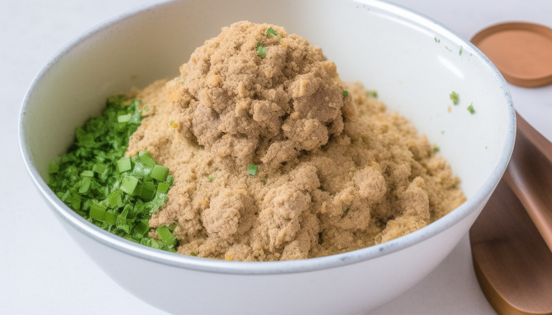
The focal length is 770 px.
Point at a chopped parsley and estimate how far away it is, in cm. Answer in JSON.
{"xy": [113, 177], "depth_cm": 39.6}
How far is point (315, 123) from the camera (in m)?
0.373
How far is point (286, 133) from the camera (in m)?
0.376
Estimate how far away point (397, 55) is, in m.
0.450
